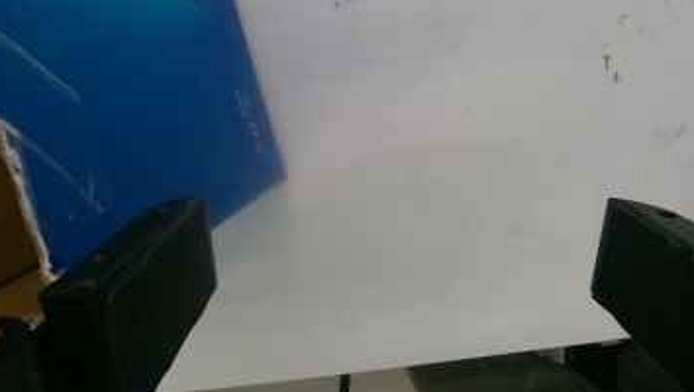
Question: how far away is the point at (x=263, y=147) from the camera in this shot
Answer: Roughly 22.8 centimeters.

Question: What distance is the point at (x=304, y=187) from the camera at?
Answer: Looks like 25.4 centimeters.

Question: Between the point at (x=587, y=306) and the point at (x=8, y=65), which is nearer the lens?
Answer: The nearer one is the point at (x=8, y=65).

